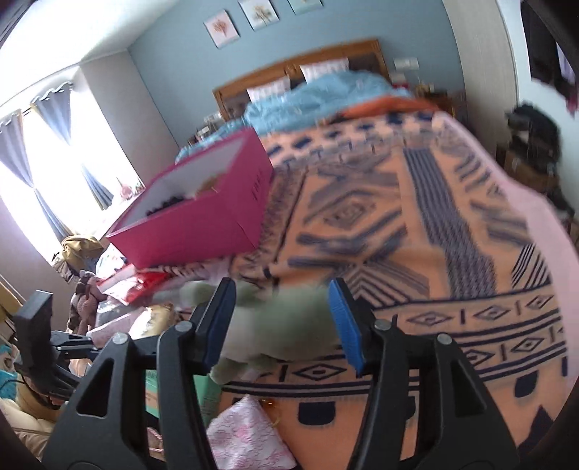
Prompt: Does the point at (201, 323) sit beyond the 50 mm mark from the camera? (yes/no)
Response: Yes

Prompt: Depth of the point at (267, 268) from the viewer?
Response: 263 mm

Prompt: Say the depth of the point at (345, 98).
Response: 1281 mm

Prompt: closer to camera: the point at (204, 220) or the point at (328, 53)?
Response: The point at (204, 220)

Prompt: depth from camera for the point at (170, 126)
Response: 2545 mm

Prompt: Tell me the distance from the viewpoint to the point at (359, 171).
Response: 353 mm

